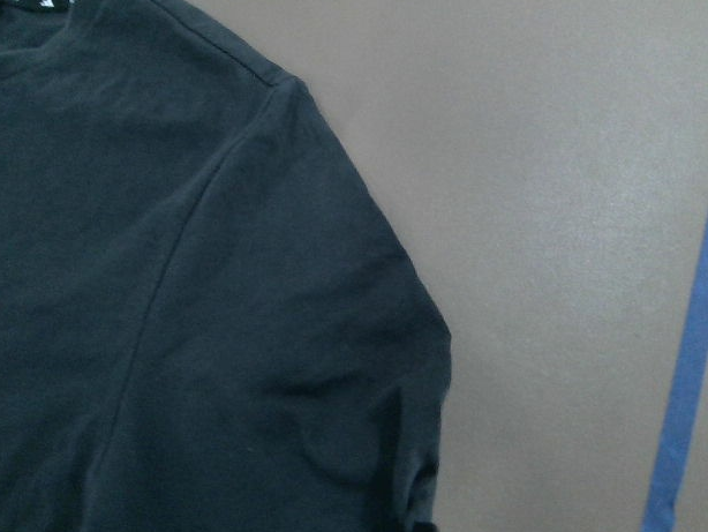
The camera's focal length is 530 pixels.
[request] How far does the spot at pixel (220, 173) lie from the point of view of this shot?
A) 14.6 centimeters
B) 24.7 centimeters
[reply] B
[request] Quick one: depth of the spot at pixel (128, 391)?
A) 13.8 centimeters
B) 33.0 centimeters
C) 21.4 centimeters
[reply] C
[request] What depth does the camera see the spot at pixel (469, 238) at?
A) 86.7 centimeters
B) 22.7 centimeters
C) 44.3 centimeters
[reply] B
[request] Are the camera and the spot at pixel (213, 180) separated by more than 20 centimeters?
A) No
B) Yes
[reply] B
